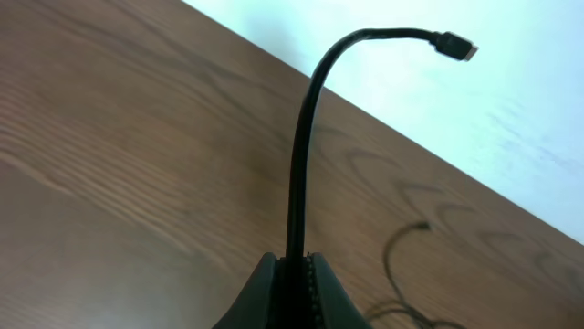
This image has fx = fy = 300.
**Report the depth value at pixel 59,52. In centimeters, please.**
41.7cm, roughly.

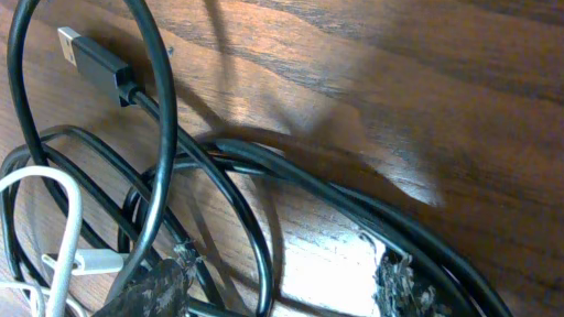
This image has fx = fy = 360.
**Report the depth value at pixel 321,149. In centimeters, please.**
9.6cm, roughly.

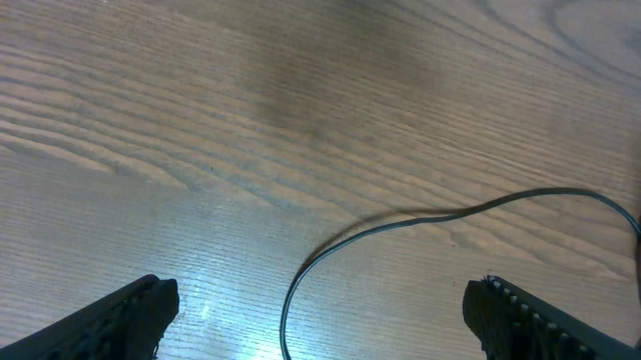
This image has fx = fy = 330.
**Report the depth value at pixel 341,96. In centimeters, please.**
29.1cm, roughly.

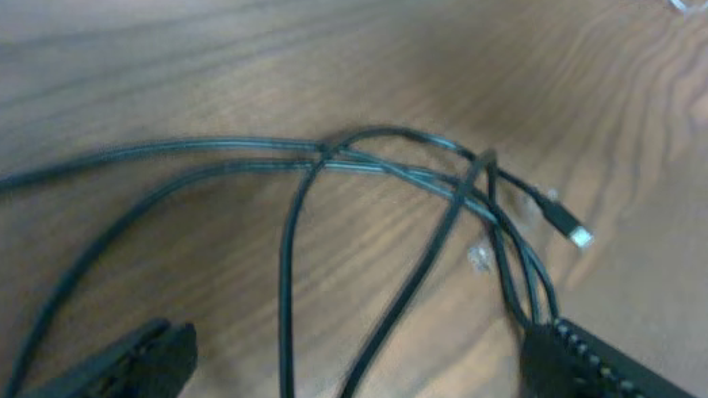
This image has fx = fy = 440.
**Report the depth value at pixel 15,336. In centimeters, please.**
14.6cm, roughly.

